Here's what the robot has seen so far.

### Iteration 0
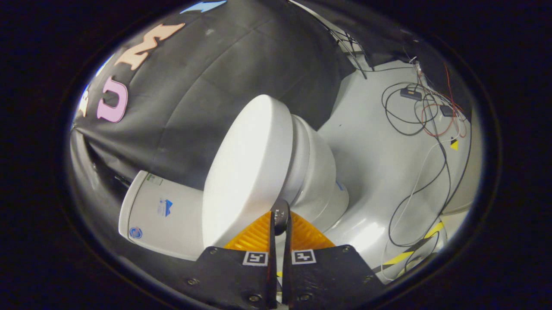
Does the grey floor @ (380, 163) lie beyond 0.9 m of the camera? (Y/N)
N.


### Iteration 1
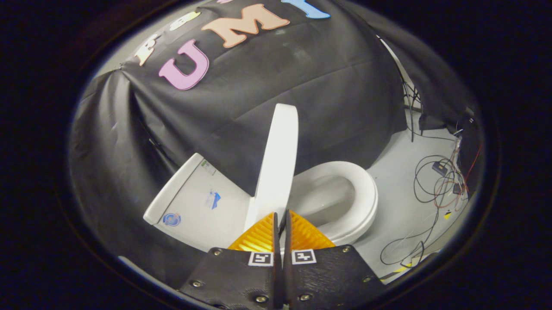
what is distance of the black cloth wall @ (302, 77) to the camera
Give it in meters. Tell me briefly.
0.526 m from the camera.

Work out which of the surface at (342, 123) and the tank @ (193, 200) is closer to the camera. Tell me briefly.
It's the tank @ (193, 200).

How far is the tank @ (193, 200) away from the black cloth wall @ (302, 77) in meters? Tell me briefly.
Around 0.679 m.

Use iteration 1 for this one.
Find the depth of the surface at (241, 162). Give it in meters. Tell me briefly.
The depth is 0.792 m.

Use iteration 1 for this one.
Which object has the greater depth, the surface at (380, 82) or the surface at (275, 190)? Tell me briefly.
I'd go with the surface at (380, 82).

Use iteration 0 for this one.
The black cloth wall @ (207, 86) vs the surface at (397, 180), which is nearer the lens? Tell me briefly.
It's the surface at (397, 180).

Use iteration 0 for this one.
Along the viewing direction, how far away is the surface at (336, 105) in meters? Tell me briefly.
It's 0.765 m away.

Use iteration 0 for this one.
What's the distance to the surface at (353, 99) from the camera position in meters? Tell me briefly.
About 0.685 m.

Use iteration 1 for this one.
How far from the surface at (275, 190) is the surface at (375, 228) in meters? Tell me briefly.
That's roughly 0.645 m.

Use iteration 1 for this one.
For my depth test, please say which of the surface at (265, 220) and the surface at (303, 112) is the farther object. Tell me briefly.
The surface at (303, 112).

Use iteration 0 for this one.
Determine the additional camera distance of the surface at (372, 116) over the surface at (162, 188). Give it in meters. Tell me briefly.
Close to 0.198 m.

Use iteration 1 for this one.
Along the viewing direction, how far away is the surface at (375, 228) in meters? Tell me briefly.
Somewhere near 0.472 m.

